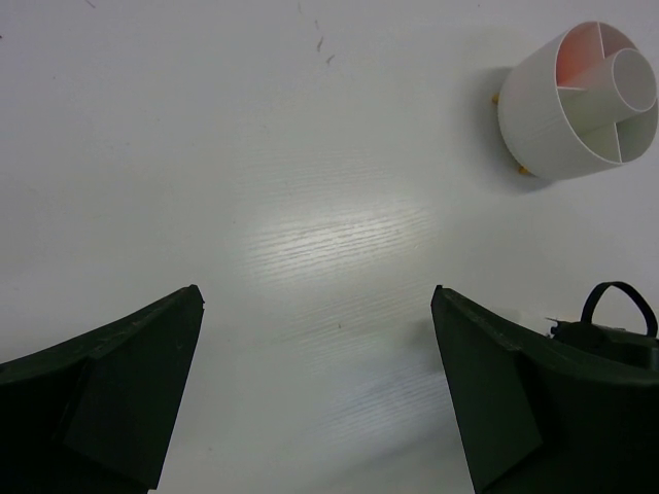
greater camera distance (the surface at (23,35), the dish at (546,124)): the dish at (546,124)
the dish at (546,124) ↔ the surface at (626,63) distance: 103 mm
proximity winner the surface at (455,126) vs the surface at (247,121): the surface at (247,121)
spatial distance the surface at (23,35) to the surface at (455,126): 397 mm
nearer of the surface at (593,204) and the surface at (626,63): the surface at (626,63)
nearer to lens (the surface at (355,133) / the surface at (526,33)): the surface at (355,133)
